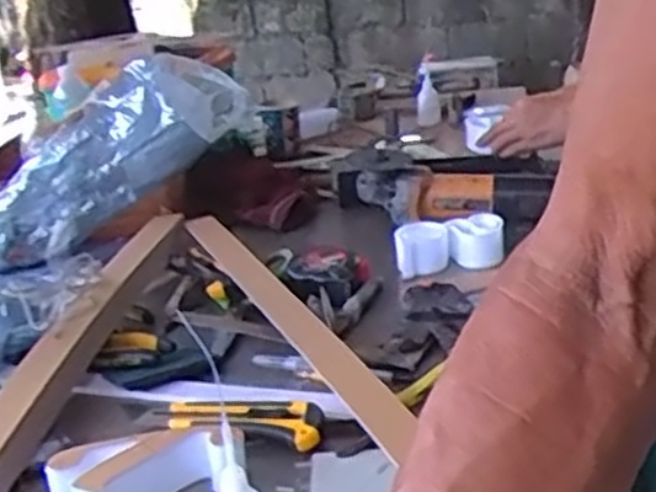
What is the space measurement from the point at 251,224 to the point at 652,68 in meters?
0.981

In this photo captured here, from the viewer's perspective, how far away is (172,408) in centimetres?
77.4

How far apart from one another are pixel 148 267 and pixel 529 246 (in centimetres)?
71.8

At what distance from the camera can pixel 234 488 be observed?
562 millimetres

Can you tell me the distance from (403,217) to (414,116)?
55.7 cm

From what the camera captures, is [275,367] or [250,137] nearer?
[275,367]

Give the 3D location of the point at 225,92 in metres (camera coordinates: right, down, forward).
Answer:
(-0.131, -0.196, 1.181)

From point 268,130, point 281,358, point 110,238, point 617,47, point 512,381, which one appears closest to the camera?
point 617,47

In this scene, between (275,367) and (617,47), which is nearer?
(617,47)

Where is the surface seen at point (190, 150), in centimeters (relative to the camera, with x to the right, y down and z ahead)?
(-17.5, -12.1, 116.9)

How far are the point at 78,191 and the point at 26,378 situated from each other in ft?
1.324

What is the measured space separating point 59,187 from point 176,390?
0.431m

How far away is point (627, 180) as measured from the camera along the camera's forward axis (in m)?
0.318

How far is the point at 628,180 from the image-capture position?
1.039 ft

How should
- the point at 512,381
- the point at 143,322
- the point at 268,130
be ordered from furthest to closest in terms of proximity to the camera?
the point at 268,130
the point at 143,322
the point at 512,381

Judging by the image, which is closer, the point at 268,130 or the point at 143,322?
the point at 143,322

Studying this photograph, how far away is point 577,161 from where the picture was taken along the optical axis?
32.9 centimetres

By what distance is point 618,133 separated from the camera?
308 millimetres

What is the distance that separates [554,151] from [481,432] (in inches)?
44.57

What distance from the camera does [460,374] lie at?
34.6cm

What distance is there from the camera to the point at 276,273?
3.404ft

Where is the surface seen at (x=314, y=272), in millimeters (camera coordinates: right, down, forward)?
(-15, 28, 989)

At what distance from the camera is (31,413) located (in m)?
0.749
